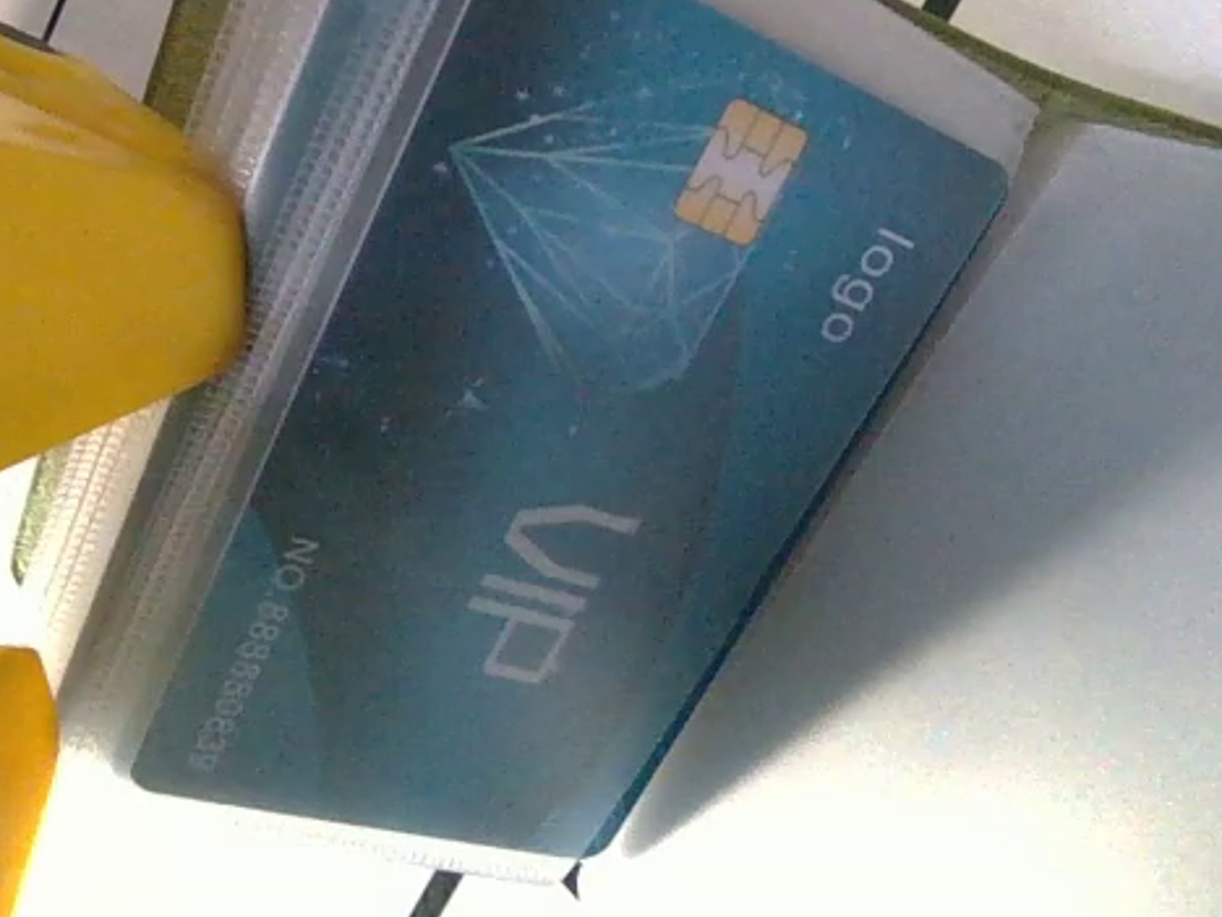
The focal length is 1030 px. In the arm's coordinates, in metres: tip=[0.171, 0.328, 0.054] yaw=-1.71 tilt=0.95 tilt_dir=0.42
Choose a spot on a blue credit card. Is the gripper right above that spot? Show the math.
Blue credit card: at (596, 434)
Going straight down, the gripper lands at: (575, 685)
Error right in the picture ≈ 0.012 m
Error up in the picture ≈ 0.022 m
Picture right, in the arm's axes = (cos(yaw), sin(yaw)) = (cos(-1.71), sin(-1.71)) = (-0.139, -0.990)
Picture up, in the arm's axes = (-sin(yaw), cos(yaw)) = (0.990, -0.139)
Move = error right × picture right + error up × picture up = 0.012 × (-0.139, -0.990) + 0.022 × (0.990, -0.139) = (0.020, -0.015) m
Goal = tip + move = (0.171, 0.328) + (0.020, -0.015) = (0.191, 0.313) m
Length of the move = √(0.020² + (-0.015)²) = 0.025 m
Lined up (within 0.02 m)? 0.025 ≥ 0.02, so no
